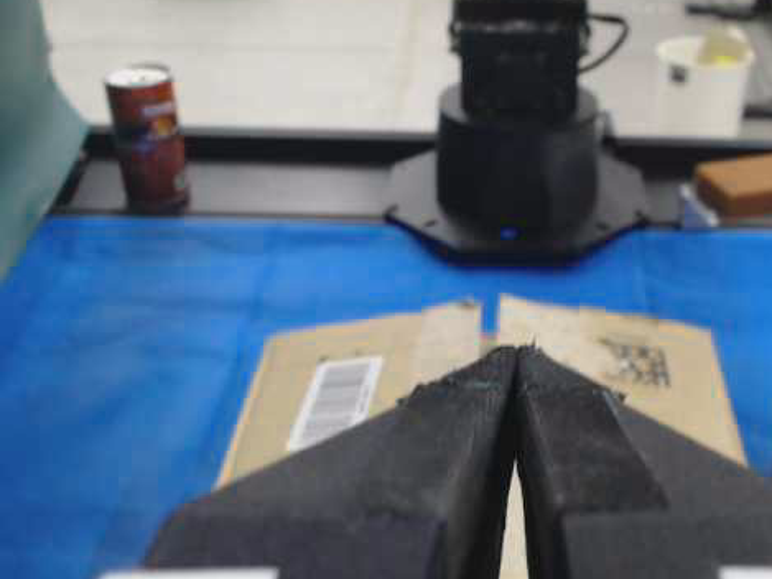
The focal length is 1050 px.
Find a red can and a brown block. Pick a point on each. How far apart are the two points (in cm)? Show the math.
Red can: pixel (147, 134), depth ≈ 80.8 cm
Brown block: pixel (764, 181), depth ≈ 81.3 cm
Offset across the image ≈ 47.9 cm
Depth offset = 81.3 - 80.8 = 0.5 cm
Straight-line distance = sqrt(offset across the image^2 + depth offset^2) = sqrt(47.9^2 + 0.5^2) = 47.9 cm
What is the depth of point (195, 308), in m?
0.684
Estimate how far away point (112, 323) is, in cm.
66.6
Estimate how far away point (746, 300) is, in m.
0.706
